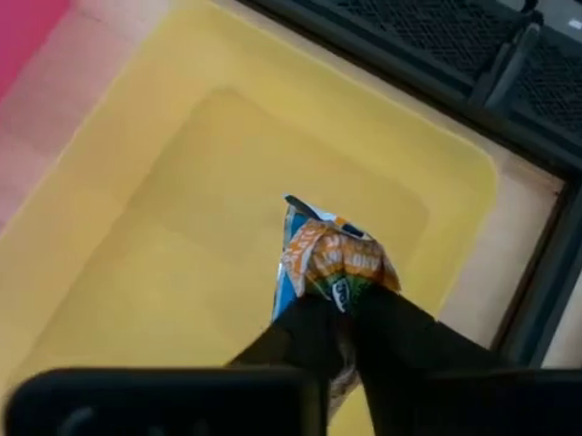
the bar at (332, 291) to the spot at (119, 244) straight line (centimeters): 19.1
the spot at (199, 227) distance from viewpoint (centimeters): 24.4
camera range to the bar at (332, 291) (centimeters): 8.9
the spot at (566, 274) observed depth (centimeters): 22.7
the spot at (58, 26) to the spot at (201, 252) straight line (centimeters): 18.9
